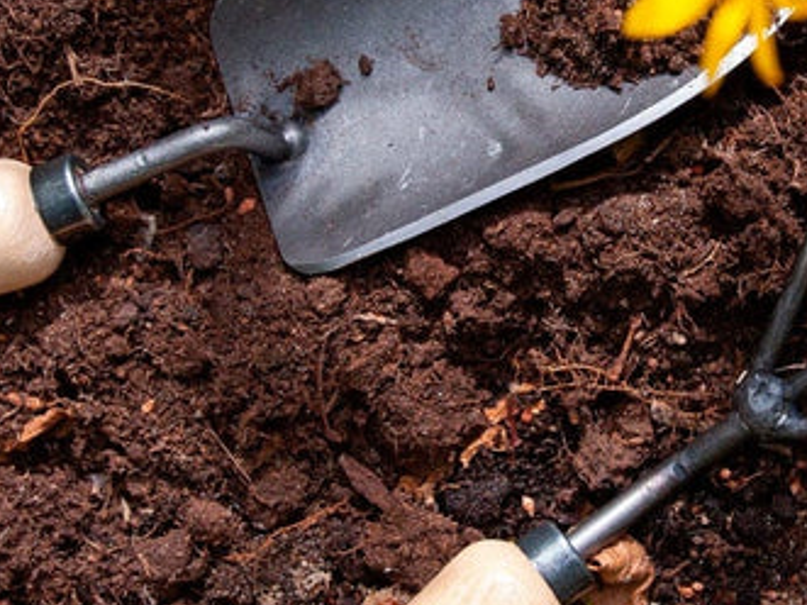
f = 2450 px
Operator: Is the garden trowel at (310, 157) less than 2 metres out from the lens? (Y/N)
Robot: Y
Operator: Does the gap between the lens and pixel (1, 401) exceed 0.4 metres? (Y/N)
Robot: Y
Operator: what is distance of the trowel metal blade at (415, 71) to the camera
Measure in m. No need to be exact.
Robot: 0.60 metres
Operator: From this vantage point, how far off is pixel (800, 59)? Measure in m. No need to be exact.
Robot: 0.60 metres
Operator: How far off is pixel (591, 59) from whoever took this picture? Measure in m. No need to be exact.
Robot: 0.59 metres
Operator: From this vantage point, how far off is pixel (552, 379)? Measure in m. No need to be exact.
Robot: 0.61 metres
